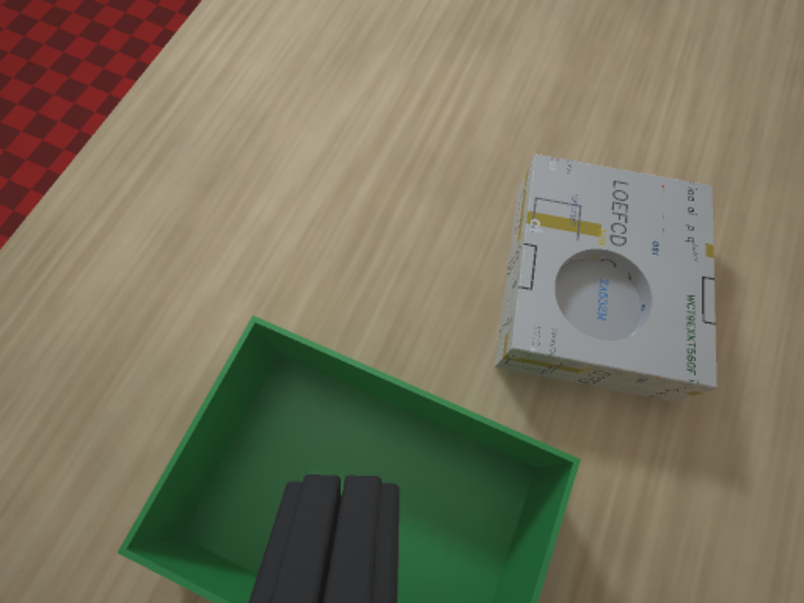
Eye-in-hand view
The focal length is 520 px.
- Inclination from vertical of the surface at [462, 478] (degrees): 90
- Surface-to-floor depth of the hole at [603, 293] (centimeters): 1.1
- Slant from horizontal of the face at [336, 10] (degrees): 0
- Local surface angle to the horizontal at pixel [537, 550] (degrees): 90
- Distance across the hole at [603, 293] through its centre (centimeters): 4.1
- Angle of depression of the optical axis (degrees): 70
